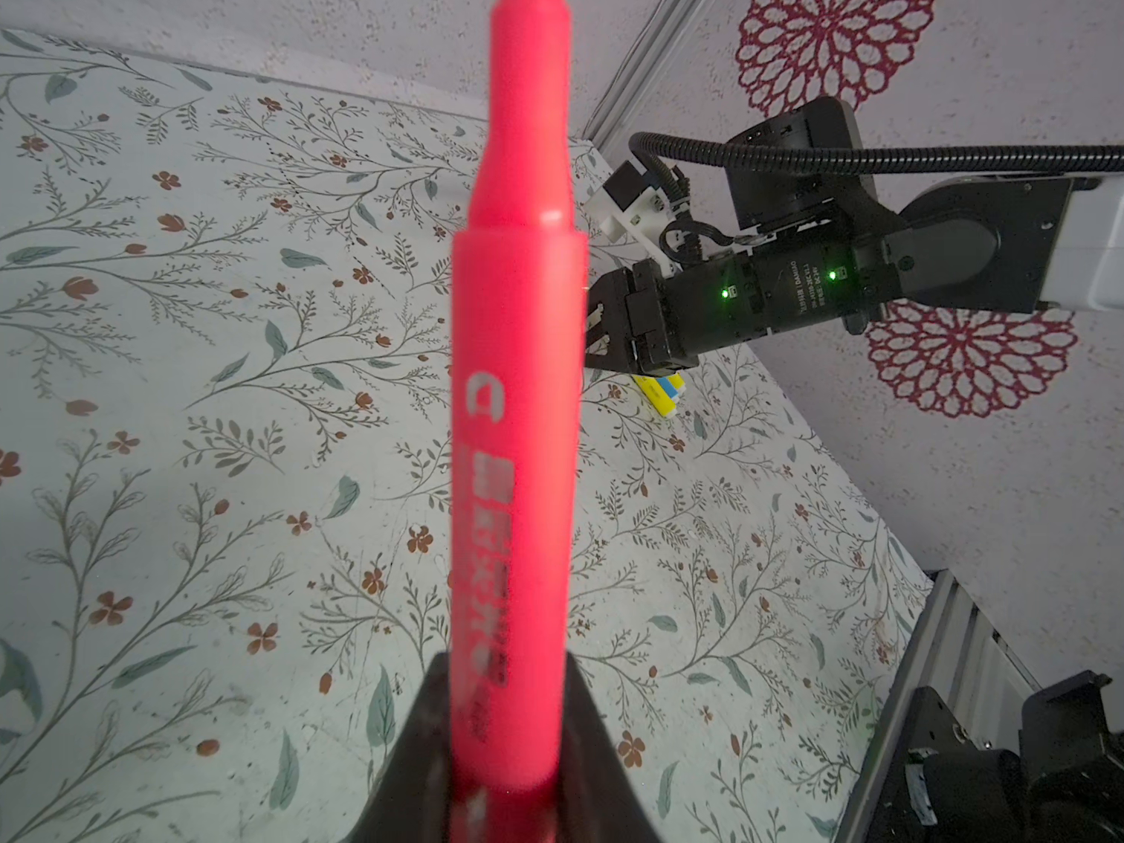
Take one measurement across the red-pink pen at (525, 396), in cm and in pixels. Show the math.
Physical size ~ 1.4 cm
Edges: (453, 395), (579, 398)
Size in pixels = sqrt((579 - 453)**2 + (398 - 395)**2) = 126 px
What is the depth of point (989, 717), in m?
0.47
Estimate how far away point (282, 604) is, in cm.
24.7
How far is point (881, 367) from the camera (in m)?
0.61
